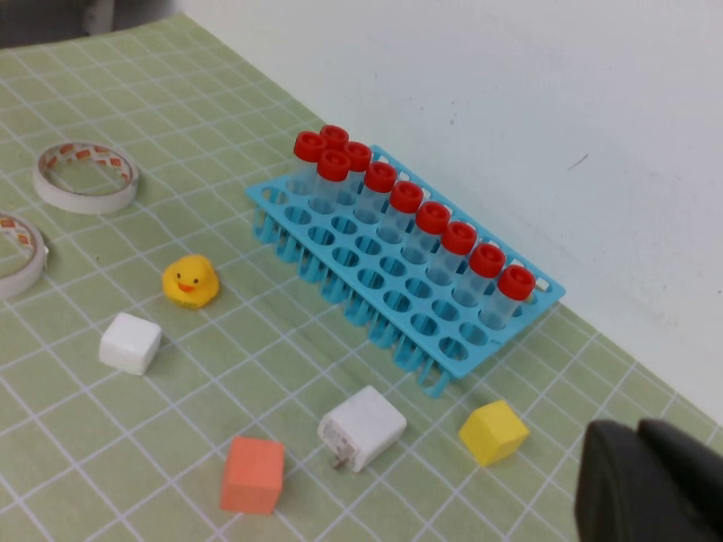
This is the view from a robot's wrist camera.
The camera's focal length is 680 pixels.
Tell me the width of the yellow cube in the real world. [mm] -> about 47 mm
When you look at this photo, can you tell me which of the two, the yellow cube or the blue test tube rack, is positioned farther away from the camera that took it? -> the blue test tube rack
